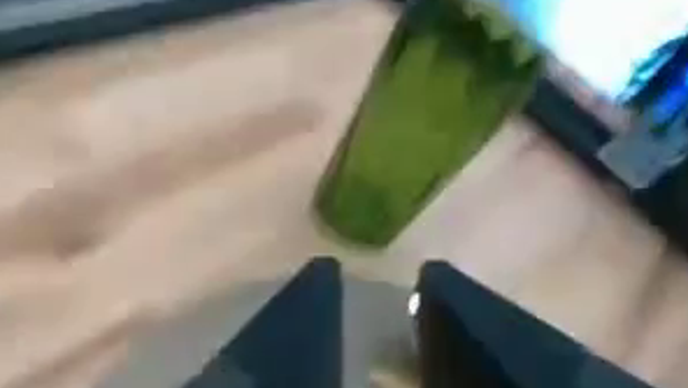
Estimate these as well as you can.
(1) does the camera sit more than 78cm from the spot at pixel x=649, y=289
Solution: Nope
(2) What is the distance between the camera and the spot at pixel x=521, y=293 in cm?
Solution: 52.9
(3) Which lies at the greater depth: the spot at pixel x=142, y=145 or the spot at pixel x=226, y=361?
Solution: spot at pixel x=142, y=145
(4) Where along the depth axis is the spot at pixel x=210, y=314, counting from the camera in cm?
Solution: 40.3
